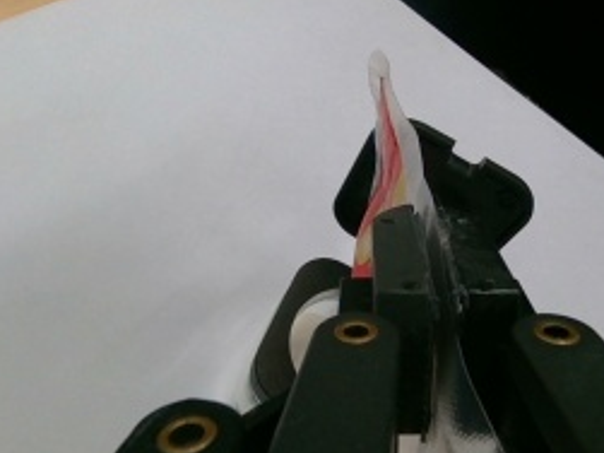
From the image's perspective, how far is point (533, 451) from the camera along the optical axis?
0.07 m

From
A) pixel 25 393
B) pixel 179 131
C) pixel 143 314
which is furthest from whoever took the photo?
pixel 179 131

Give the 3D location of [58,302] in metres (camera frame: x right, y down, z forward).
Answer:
(-0.127, 0.041, 0.293)

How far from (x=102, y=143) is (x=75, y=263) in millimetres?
85

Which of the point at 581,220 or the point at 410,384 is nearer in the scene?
the point at 410,384

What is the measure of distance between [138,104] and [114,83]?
0.91 inches

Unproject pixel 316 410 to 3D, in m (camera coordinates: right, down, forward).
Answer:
(0.002, 0.021, 0.060)

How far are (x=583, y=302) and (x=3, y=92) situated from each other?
423 millimetres

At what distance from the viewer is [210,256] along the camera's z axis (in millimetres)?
327

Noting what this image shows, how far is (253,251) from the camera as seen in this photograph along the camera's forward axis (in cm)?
33.5

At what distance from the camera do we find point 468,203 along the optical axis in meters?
0.20

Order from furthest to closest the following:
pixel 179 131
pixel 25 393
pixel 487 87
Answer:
1. pixel 487 87
2. pixel 179 131
3. pixel 25 393

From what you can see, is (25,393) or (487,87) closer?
(25,393)

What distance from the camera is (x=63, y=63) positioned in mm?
374

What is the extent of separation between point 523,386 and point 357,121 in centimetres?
36.2

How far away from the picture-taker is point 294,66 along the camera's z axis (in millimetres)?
426

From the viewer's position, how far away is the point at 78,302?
0.970ft

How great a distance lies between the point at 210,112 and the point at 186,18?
9.3 cm

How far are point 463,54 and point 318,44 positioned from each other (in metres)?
0.15

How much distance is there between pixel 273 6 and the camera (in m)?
0.46

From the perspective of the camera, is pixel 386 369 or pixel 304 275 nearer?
pixel 386 369

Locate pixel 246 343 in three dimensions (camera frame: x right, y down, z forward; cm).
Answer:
(-3.1, 6.7, 30.5)

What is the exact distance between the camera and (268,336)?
22.7cm
